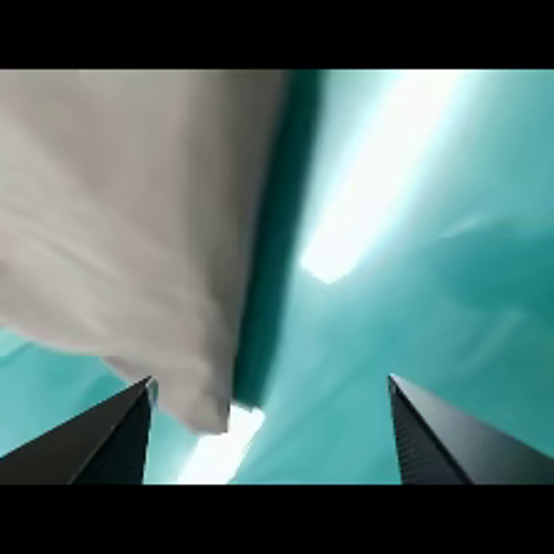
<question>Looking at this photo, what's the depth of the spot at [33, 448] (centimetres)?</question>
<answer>11.7 cm</answer>
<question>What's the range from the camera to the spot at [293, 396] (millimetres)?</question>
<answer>244 mm</answer>
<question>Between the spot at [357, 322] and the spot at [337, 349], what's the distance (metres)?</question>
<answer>0.016 m</answer>
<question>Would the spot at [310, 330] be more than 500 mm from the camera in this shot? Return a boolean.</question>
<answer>False</answer>
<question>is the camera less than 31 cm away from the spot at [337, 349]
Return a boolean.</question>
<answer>True</answer>
